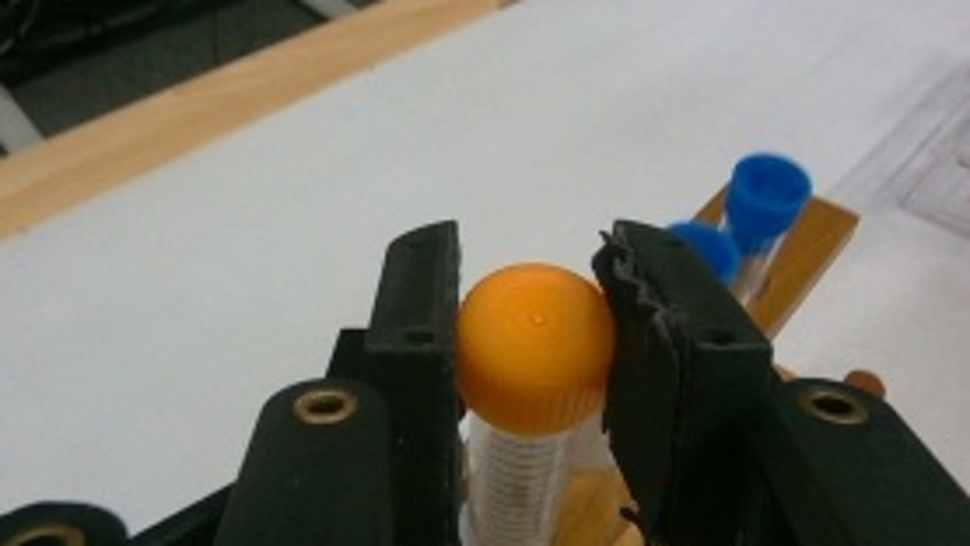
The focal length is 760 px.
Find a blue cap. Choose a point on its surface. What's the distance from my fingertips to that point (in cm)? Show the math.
Where the fingertips would meet: at (527, 314), depth ≈ 11.4 cm
Blue cap: at (768, 194), depth ≈ 16.4 cm
Forward = object depth - fingertip depth = 16.4 - 11.4 = 5.0 cm
Right of the fingertips ≈ 5.7 cm
Down from the fingertips ≈ -2.3 cm
Distance = √(forward² + right² + down²) = √(5.0² + 5.7² + (-2.3)²) = 7.9 cm
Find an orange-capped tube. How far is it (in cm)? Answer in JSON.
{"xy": [537, 334], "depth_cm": 8.6}
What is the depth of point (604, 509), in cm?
14.7
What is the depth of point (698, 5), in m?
0.48
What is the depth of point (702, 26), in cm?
46.4
